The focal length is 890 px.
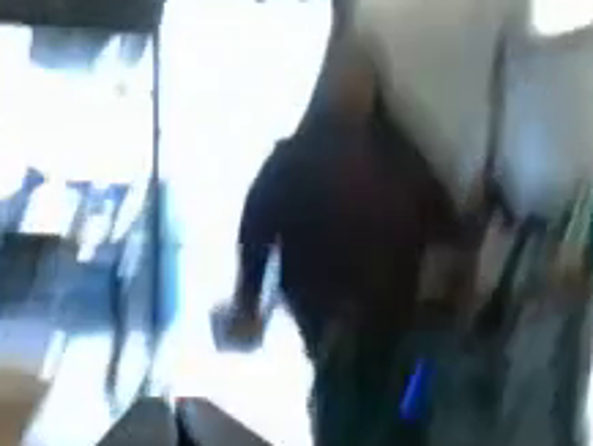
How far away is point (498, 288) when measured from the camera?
3.81 m

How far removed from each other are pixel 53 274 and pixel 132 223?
46.9 cm

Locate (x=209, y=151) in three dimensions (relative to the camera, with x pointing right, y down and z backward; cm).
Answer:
(-44.4, -35.3, -446.7)

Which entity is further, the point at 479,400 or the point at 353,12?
the point at 353,12

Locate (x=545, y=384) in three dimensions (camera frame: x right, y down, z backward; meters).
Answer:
(0.931, 0.626, -3.651)

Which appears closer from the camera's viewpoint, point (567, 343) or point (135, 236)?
point (567, 343)

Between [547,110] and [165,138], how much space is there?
173.9 centimetres

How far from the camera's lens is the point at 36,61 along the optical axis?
4.12 m

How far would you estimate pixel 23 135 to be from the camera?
4.11 m

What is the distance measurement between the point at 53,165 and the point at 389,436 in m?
1.96

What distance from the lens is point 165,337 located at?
4.40 meters

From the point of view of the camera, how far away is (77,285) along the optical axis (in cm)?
421.8

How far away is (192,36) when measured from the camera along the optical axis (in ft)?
14.45

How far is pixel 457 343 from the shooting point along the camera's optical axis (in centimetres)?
379.4

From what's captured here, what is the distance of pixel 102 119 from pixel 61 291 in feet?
2.81

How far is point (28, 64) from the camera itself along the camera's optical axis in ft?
13.45

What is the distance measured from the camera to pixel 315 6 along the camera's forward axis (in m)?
4.57

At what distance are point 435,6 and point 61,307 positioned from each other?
2215 mm

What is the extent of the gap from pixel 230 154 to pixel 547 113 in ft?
4.73

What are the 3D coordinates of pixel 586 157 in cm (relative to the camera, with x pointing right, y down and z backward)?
(125.2, -28.2, -434.6)
